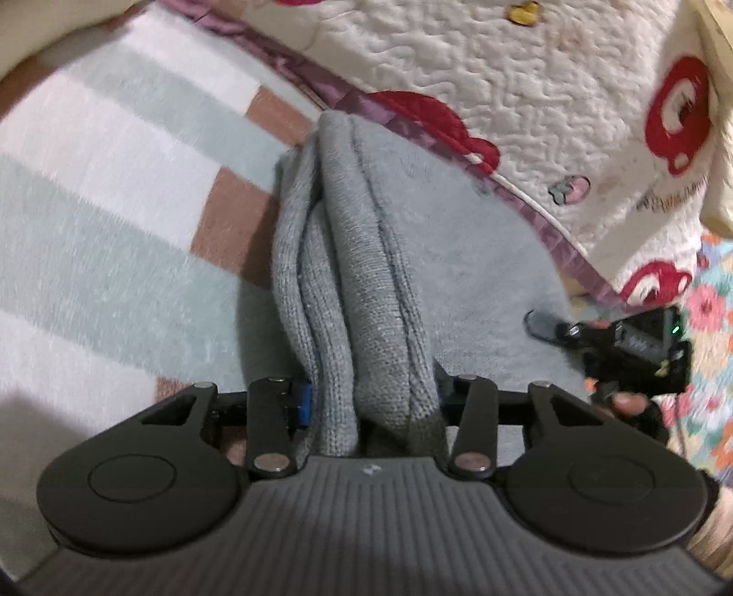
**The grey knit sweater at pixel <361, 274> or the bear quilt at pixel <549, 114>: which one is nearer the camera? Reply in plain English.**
Between the grey knit sweater at pixel <361, 274> and the bear quilt at pixel <549, 114>, the one that comes first in depth is the grey knit sweater.

